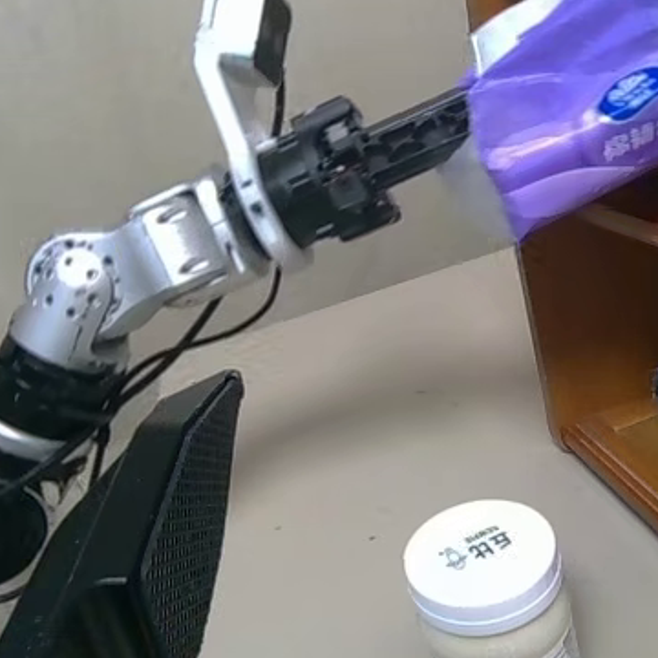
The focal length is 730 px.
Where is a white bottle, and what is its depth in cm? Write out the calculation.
Position in the image: (483, 565)
Edges: (422, 627), (567, 598)
Apparent size = sqrt((567 - 422)^2 + (627 - 598)^2) = 148 px
Real size: about 4.7 cm
Depth = focal length * real size / apparent size = 730 * 4.7 / 148 = 23.2 cm
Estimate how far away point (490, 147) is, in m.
0.26
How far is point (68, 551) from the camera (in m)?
0.07
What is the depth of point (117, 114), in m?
0.78
